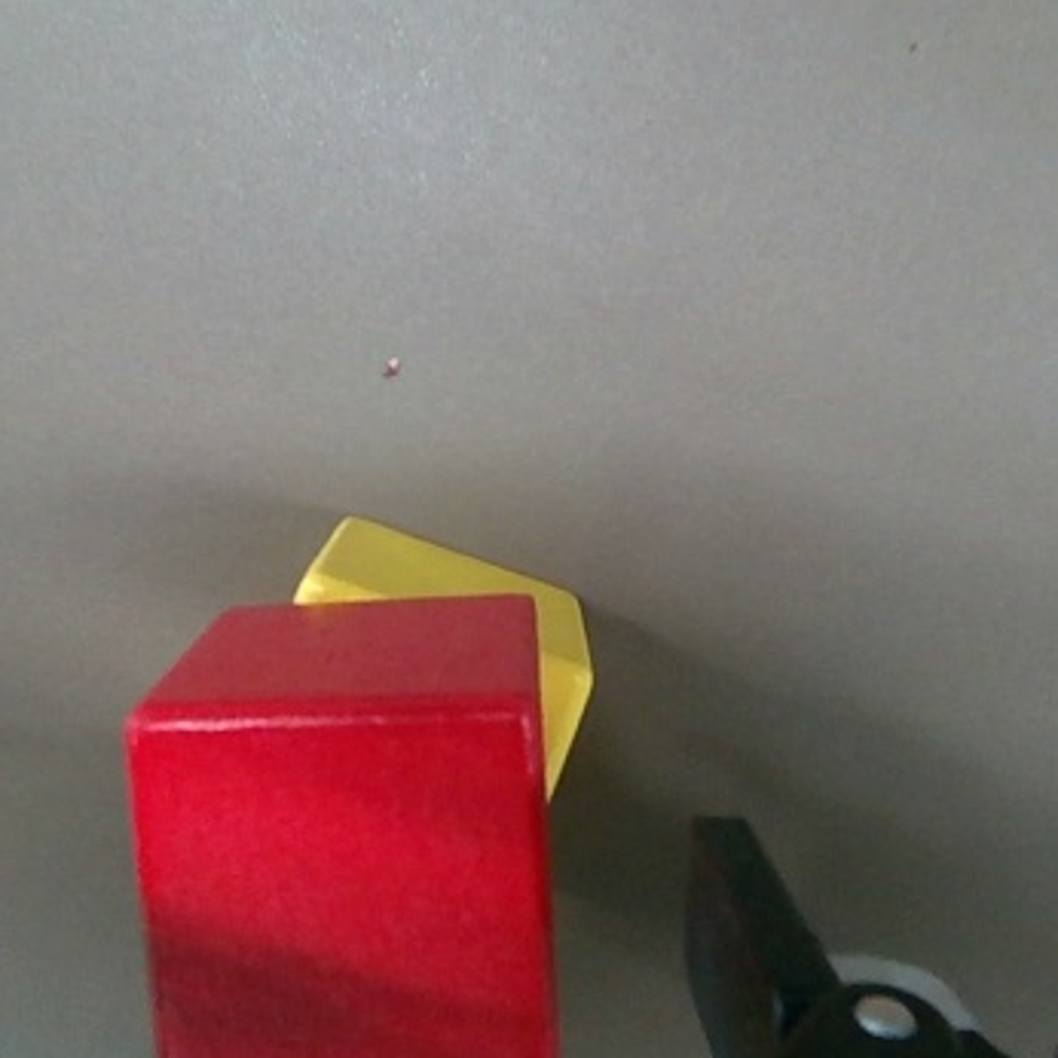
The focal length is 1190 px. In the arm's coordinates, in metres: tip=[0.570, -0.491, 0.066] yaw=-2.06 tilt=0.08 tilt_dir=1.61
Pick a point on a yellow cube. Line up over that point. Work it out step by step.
Yellow cube: at (368, 564)
Where the gripper would land: (342, 843)
Offset right in the image ≈ -0.001 m
Offset up in the image ≈ 0.027 m
Image right, in the arm's axes = (cos(yaw), sin(yaw)) = (cos(-2.06), sin(-2.06)) = (-0.470, -0.883)
Image up, in the arm's axes = (-sin(yaw), cos(yaw)) = (0.883, -0.470)
Move = offset right * image right + offset up * image up = -0.001 * (-0.470, -0.883) + 0.027 * (0.883, -0.470) = (0.024, -0.012) m
Target = tip + move = (0.570, -0.491) + (0.024, -0.012) = (0.594, -0.503) m
Length of the move = sqrt(0.024^2 + (-0.012)^2) = 0.027 m
Lined up before moving (within 0.02 m)? 0.027 >= 0.02, so no
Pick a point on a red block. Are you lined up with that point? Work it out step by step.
Red block: at (334, 762)
Where the gripper would land: (342, 843)
Offset right in the image ≈ 0.003 m
Offset up in the image ≈ 0.021 m
Image right, in the arm's axes = (cos(yaw), sin(yaw)) = (cos(-2.06), sin(-2.06)) = (-0.470, -0.883)
Image up, in the arm's axes = (-sin(yaw), cos(yaw)) = (0.883, -0.470)
Move = offset right * image right + offset up * image up = 0.003 * (-0.470, -0.883) + 0.021 * (0.883, -0.470) = (0.017, -0.013) m
Target = tip + move = (0.570, -0.491) + (0.017, -0.013) = (0.587, -0.504) m
Length of the move = sqrt(0.017^2 + (-0.013)^2) = 0.021 m
Lined up (within 0.02 m)? 0.021 >= 0.02, so no
